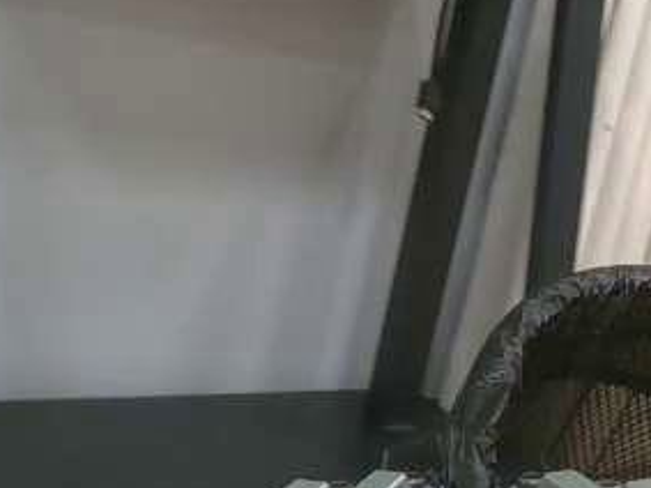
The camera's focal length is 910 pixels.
How far does the camera sit from the spot at pixel 583,72? Depth: 70.5 cm.
Is the spot at pixel 463,173 nearer than 60 cm to the camera or not? (Y/N) N.
Which is nearer in depth, the spot at pixel 63,47 or the spot at pixel 350,183? The spot at pixel 63,47, it seems.
Estimate how far from the lens the spot at pixel 507,125 is. The spot at pixel 507,125 sits about 93.2 cm away.
